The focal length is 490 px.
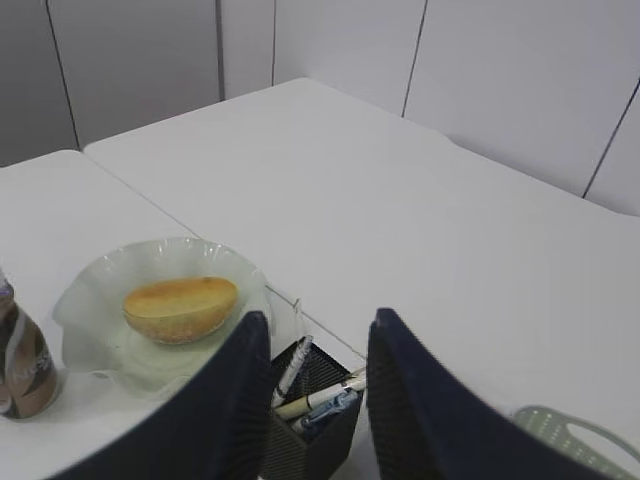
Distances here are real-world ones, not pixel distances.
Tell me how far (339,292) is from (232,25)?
97.1 cm

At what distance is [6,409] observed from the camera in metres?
0.446

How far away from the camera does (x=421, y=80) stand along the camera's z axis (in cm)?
104.0

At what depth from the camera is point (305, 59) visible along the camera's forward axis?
1222 mm

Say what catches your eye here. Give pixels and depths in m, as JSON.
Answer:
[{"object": "pen holder", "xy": [329, 449], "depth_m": 0.408}]

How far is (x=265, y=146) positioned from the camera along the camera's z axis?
939 mm

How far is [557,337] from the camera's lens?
2.045 feet

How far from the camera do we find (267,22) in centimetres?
124.9

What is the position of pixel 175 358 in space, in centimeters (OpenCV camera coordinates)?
(-15.8, 14.8, 53.0)

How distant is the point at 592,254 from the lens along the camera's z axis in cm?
77.2

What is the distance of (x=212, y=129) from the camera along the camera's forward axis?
3.187 feet

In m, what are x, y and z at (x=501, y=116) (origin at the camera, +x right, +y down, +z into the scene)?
(0.349, -0.203, 0.961)

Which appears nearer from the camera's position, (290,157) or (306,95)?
(290,157)

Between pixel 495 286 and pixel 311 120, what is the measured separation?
1.792 ft

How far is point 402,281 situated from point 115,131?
1.015 meters

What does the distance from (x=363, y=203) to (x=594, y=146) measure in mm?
428

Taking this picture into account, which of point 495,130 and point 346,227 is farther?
point 495,130

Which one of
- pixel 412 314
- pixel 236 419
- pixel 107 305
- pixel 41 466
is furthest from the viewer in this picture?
pixel 412 314
